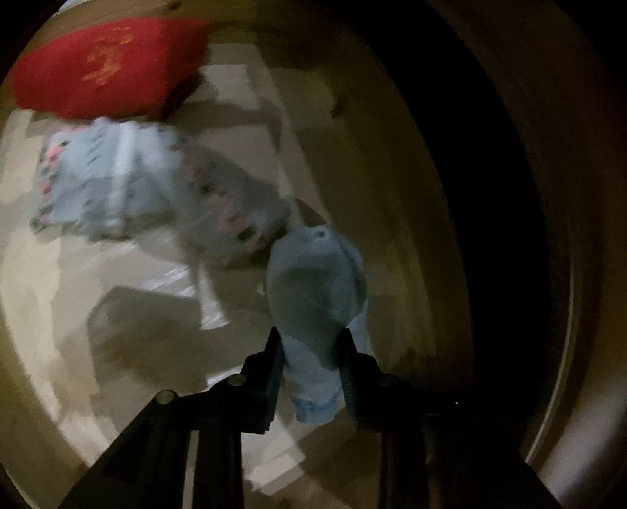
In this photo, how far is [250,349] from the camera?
5.72 inches

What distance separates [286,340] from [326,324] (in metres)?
0.020

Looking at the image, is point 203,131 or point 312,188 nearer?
point 203,131

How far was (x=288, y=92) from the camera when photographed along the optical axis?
169 mm

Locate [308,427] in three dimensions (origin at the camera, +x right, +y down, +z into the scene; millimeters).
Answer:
(-1, 123, 160)

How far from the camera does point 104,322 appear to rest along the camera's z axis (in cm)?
9.8

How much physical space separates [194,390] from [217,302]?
0.059 meters

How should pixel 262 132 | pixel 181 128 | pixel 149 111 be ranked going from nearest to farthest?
pixel 149 111 < pixel 181 128 < pixel 262 132

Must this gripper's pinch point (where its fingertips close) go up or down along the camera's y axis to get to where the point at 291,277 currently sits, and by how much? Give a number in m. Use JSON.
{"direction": "up", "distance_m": 0.033}

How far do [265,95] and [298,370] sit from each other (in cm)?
20.2

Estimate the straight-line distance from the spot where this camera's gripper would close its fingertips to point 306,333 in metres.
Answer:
0.021

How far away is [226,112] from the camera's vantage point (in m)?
0.142

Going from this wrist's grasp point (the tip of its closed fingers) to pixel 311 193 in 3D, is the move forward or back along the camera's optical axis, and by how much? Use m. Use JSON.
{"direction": "forward", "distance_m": 0.047}

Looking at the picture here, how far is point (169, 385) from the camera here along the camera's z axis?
0.115 meters

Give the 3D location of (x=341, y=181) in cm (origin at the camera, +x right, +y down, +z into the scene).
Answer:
(2.7, -7.4, 19.1)

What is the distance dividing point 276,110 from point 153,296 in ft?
0.539

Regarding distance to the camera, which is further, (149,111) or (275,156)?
(275,156)

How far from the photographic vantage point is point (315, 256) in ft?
0.351

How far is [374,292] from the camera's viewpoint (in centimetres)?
19.4

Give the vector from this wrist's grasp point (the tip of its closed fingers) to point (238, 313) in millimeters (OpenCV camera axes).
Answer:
(-45, -10, 15)

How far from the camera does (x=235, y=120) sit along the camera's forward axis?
146 mm

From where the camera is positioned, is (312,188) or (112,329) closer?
(112,329)

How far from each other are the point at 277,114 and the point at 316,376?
187 mm

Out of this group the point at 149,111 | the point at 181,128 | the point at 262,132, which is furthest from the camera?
the point at 262,132

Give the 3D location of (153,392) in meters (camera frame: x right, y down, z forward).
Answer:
(-0.093, 0.074, 0.109)

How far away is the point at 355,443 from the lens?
0.157 m

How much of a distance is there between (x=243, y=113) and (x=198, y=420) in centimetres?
18.9
